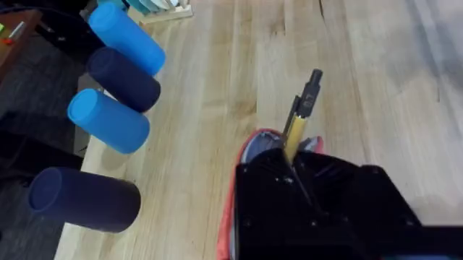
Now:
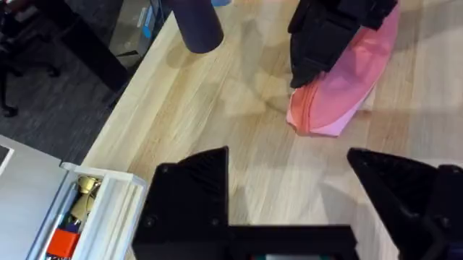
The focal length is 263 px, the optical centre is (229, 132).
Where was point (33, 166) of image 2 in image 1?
out of view
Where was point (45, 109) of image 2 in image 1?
[27, 225]
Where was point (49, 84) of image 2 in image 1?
[26, 195]
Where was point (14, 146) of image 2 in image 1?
out of view
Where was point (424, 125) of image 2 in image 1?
out of view
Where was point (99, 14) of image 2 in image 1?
[58, 105]
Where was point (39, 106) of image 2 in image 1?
[20, 223]
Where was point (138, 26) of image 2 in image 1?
hidden
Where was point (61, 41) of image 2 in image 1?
[12, 169]
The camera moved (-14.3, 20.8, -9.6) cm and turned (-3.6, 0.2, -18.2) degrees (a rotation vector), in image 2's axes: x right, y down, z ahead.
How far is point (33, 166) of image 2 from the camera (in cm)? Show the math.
Match in image 1: out of view, so can't triangulate
Estimated depth ≈ 33.1 cm
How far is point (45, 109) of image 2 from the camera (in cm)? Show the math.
Match in image 1: (27, 225)
Lens distortion: small
Without the rotation = (27, 225) rotated by (3.6, -0.2, 18.2) degrees = (12, 141)
Shift in x = 12 − 45 = -33 px
Pixels from centre = 12 − 229 = -217 px
Depth = (focal length × move right − pixels from centre × move ahead) ÷ shift = (263 × (-14.3) − (-217) × (-9.6)) ÷ (-33) = (-3760.9 − 2083.2) ÷ (-33) = -5844.1 ÷ (-33) = 177.1 cm
